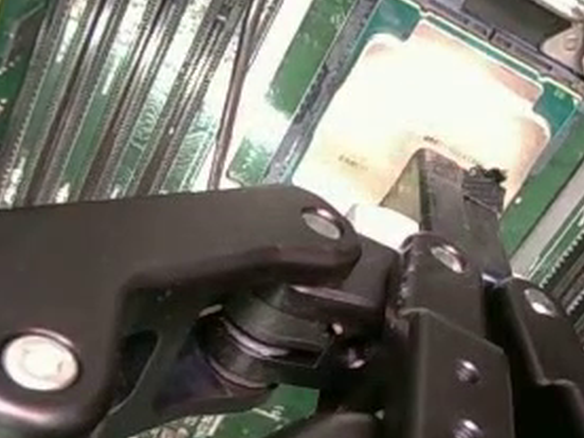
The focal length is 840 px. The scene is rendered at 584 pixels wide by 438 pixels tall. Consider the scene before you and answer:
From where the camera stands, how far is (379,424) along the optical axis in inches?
3.41

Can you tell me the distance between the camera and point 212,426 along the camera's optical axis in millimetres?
222

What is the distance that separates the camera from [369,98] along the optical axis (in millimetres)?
164

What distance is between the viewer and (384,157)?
16.9cm

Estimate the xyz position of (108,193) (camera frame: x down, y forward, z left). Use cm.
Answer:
(-0.5, 18.6, 3.9)

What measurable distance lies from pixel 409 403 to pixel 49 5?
0.11 meters

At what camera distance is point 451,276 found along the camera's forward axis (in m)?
0.12

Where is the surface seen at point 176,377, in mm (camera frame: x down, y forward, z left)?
(20, 106, 14)

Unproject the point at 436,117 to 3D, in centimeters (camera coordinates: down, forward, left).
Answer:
(-2.0, 16.3, -2.9)

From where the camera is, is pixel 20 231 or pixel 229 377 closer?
pixel 20 231

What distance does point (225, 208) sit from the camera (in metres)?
0.10

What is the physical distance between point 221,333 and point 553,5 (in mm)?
90

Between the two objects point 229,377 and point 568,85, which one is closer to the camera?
point 229,377

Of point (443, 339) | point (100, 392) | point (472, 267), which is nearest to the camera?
point (100, 392)

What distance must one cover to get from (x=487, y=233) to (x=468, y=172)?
2.2cm

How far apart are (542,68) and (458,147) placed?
22mm

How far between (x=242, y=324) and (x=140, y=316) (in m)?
0.02

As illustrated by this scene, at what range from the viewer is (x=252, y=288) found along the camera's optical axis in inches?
4.07

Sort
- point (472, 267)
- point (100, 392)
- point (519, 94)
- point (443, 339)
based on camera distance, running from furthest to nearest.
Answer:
point (519, 94)
point (472, 267)
point (443, 339)
point (100, 392)

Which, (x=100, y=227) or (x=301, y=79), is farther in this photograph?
(x=301, y=79)

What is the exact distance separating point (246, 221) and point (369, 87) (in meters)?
0.07

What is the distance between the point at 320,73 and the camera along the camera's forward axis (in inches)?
6.62

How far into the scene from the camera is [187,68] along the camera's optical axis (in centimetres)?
17.1
